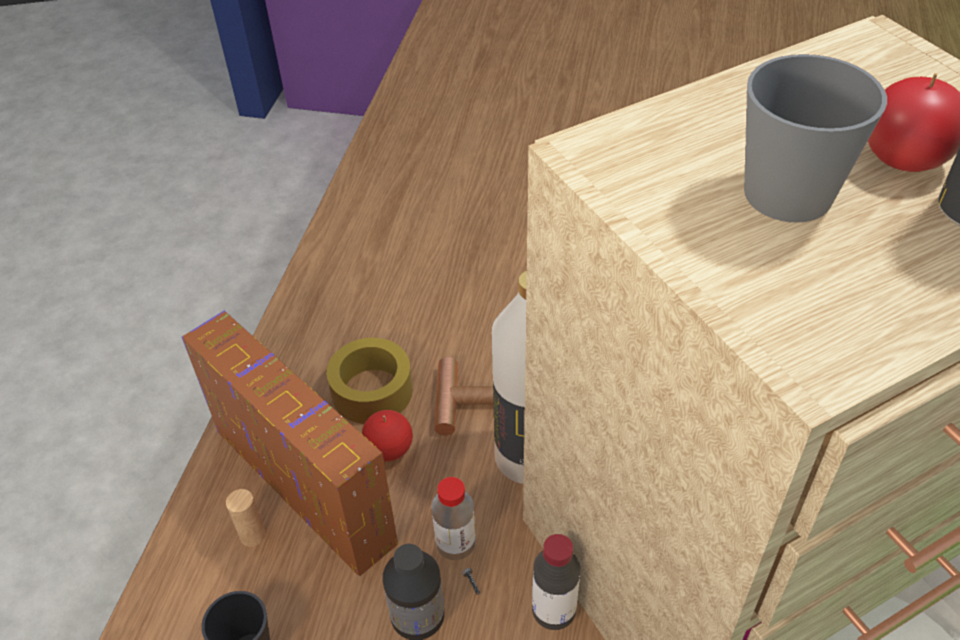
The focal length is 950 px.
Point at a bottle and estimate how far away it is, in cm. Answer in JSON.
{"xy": [453, 520], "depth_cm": 104.4}
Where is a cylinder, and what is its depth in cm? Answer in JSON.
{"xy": [246, 517], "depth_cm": 107.9}
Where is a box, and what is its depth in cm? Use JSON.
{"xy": [295, 441], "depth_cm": 99.4}
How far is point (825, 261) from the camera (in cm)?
64.2
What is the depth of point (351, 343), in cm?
127.4
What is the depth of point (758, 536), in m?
0.650
